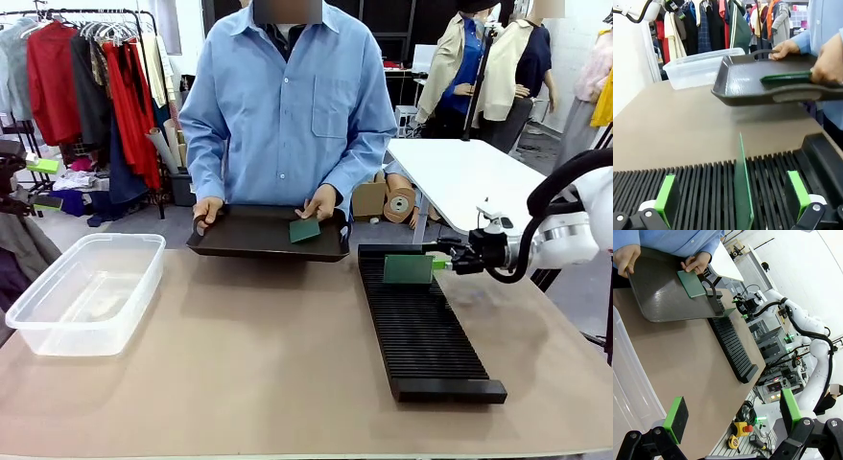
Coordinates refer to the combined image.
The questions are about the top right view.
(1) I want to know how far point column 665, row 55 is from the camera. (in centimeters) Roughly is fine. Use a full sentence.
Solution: The image puts point column 665, row 55 at a depth of 203 cm.
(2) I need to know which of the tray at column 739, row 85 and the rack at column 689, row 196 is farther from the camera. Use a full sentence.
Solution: Between the rack at column 689, row 196 and the tray at column 739, row 85, the one that lies farther from the camera is the tray.
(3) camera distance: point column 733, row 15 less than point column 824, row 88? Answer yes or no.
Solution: No
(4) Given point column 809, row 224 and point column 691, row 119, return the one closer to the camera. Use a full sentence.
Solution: In the depth comparison of point column 809, row 224 and point column 691, row 119, the closer one is point column 809, row 224.
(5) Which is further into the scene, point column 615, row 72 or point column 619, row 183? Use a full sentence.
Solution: Checking point column 615, row 72 against point column 619, row 183, the farther from the camera turns out to be point column 615, row 72.
